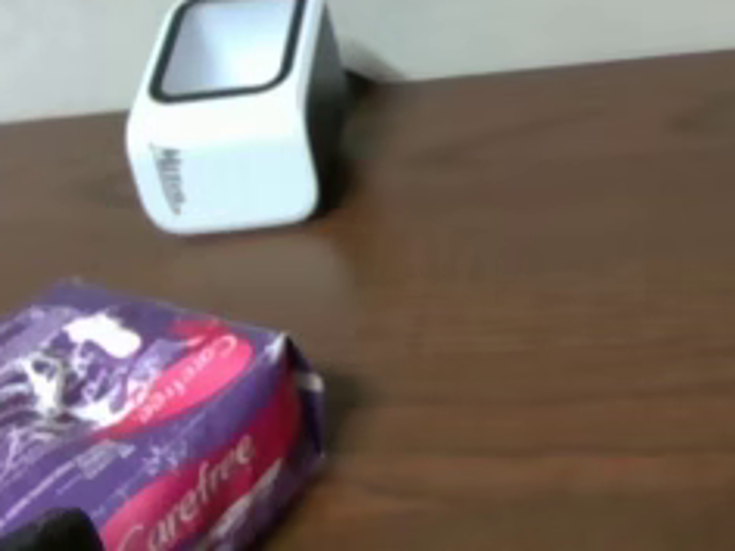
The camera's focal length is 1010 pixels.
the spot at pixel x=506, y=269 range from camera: 0.435 metres
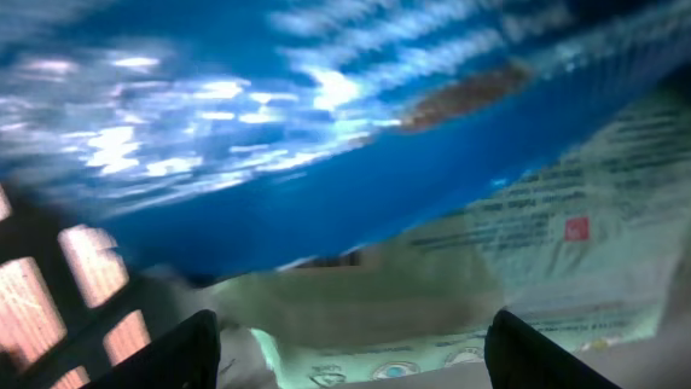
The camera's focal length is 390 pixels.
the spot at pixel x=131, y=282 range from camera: 0.122 metres
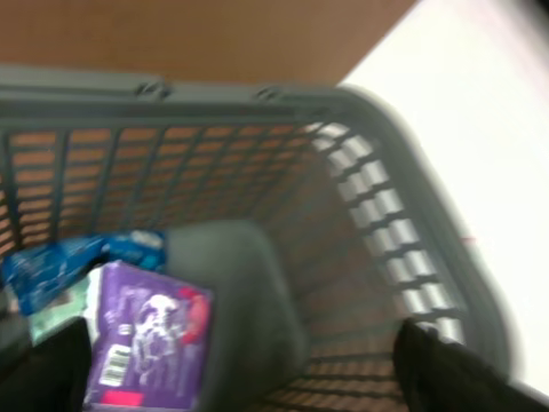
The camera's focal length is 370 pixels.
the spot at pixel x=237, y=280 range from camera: 0.504 metres
